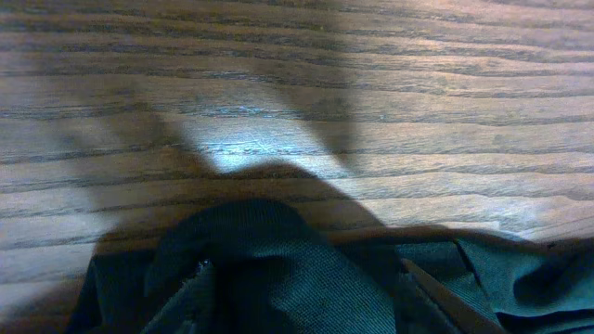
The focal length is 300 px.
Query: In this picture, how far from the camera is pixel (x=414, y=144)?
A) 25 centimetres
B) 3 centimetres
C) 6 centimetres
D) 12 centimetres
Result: D
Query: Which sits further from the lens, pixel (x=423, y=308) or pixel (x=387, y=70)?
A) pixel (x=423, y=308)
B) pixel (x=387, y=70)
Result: B
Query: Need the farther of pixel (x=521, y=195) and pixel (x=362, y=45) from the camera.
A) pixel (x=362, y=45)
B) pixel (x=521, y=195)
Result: B
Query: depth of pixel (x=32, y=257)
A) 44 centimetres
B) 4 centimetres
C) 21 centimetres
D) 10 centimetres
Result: D
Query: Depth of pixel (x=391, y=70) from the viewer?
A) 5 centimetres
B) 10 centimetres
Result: B
